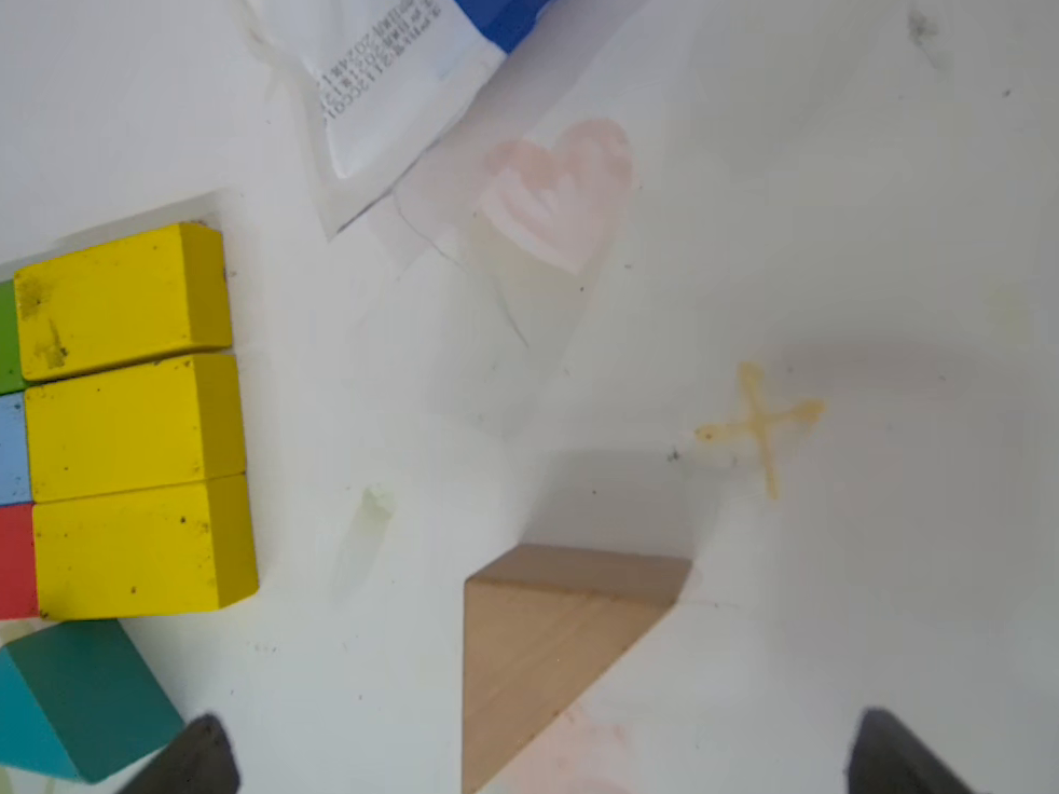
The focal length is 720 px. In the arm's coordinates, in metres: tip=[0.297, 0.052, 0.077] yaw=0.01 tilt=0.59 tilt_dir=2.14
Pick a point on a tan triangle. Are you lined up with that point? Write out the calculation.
Tan triangle: at (552, 642)
Going straight down, the gripper lands at: (617, 631)
Offset right in the image ≈ -0.012 m
Offset up in the image ≈ -0.003 m
Image right, in the arm's axes = (cos(yaw), sin(yaw)) = (cos(0.01), sin(0.01)) = (1.000, 0.010)
Image up, in the arm's axes = (-sin(yaw), cos(yaw)) = (-0.010, 1.000)
Move = offset right * image right + offset up * image up = -0.012 * (1.000, 0.010) + (-0.003) * (-0.010, 1.000) = (-0.012, -0.003) m
New position = tip + move = (0.297, 0.052) + (-0.012, -0.003) = (0.285, 0.049) m
Length of the move = sqrt((-0.012)^2 + (-0.003)^2) = 0.012 m
Lined up (within 0.02 m)? 0.012 < 0.02, so yes
